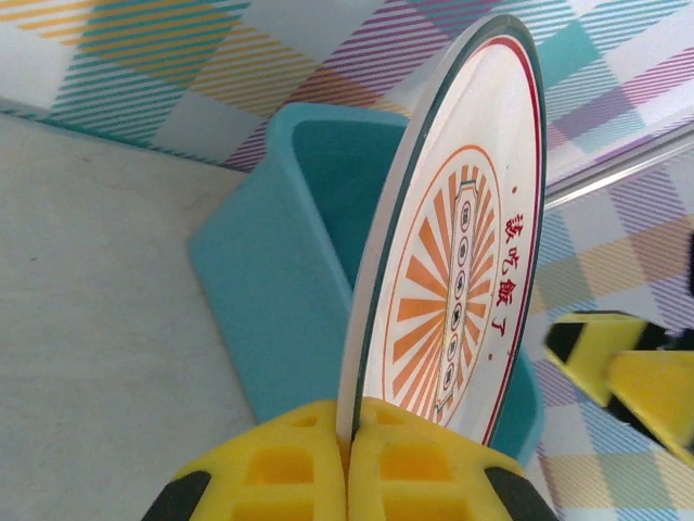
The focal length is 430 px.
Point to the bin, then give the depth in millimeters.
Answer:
(287,282), 308 millimeters

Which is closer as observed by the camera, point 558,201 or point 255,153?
point 255,153

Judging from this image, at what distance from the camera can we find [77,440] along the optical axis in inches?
11.72

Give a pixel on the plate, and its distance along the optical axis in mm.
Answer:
(455, 250), 146 mm

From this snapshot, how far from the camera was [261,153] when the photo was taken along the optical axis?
1.626ft

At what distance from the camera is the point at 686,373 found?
0.177 m

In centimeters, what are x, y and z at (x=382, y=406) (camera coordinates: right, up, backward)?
(0.8, -2.9, -8.5)

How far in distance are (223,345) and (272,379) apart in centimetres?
7.5

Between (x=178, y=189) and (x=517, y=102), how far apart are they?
360 mm

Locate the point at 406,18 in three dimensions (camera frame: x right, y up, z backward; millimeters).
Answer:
(55, 206, -358)

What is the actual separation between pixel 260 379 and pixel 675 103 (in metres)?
0.676

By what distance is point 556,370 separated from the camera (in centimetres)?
80.7

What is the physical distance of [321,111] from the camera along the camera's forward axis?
1.057ft

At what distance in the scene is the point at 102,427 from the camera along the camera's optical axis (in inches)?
12.25

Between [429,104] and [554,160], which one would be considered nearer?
[429,104]

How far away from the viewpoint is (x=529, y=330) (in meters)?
0.847

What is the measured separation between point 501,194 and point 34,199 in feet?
1.139

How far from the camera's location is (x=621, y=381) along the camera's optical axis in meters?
0.190

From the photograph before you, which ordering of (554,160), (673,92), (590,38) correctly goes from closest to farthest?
(590,38) → (673,92) → (554,160)
